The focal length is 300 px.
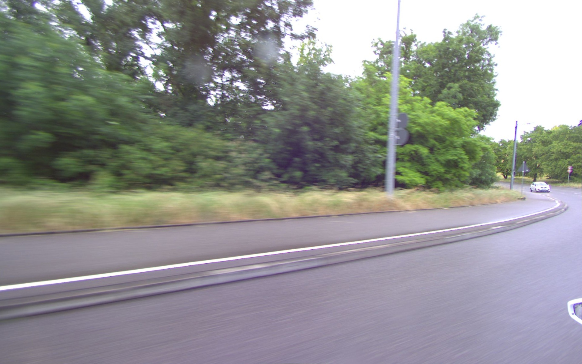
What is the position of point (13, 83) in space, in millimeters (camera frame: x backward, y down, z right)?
(-6920, -2239, -6497)

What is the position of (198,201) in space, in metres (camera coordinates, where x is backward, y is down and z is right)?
(-7.85, 0.44, -2.50)

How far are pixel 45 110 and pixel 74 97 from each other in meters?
0.80

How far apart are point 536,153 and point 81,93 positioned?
8604cm

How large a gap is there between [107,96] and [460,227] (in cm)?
1131

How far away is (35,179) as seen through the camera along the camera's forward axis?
760 cm

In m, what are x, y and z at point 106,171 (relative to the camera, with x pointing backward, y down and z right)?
(-8.57, -0.35, -5.36)

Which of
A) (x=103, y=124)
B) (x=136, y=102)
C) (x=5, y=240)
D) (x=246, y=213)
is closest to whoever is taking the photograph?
(x=5, y=240)

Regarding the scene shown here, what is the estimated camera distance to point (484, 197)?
1791 cm

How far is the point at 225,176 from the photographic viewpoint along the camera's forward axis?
35.8 feet

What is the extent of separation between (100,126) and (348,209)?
795cm

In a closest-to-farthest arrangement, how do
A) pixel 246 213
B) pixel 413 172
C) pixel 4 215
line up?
pixel 4 215
pixel 246 213
pixel 413 172

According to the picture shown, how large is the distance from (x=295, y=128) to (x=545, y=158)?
75.3 m

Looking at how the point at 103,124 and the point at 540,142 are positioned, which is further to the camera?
the point at 540,142

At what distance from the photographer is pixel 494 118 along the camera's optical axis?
37076 millimetres

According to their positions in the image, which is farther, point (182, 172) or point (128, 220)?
point (182, 172)

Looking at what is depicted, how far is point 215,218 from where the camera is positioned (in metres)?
7.45

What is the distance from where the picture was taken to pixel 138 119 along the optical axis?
10.9m

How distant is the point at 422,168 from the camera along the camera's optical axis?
16596 mm

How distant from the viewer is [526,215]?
40.9ft

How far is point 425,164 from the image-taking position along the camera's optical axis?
16482mm

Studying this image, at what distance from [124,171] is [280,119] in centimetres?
544

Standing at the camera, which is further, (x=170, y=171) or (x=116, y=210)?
(x=170, y=171)
